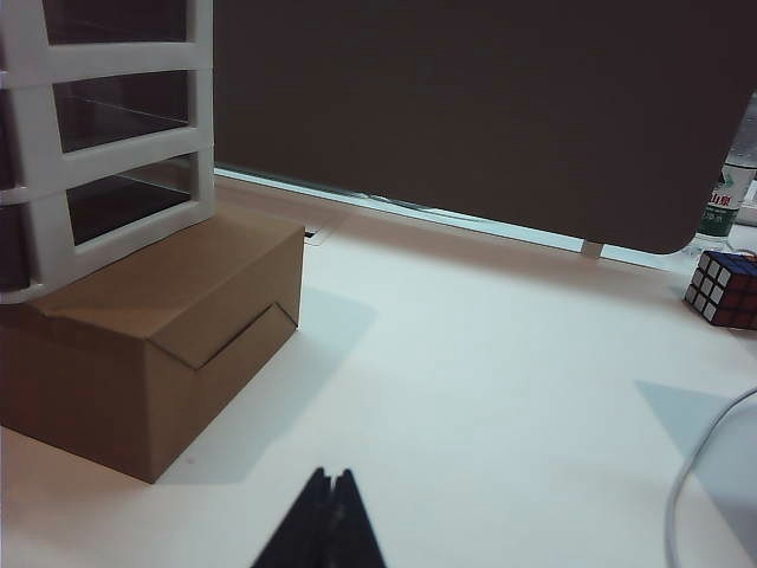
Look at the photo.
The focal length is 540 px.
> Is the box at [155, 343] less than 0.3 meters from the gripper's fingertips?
Yes.
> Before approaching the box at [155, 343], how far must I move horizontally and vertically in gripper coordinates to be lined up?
0.104 meters to the left, 0.078 meters down.
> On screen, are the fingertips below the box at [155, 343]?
Yes.
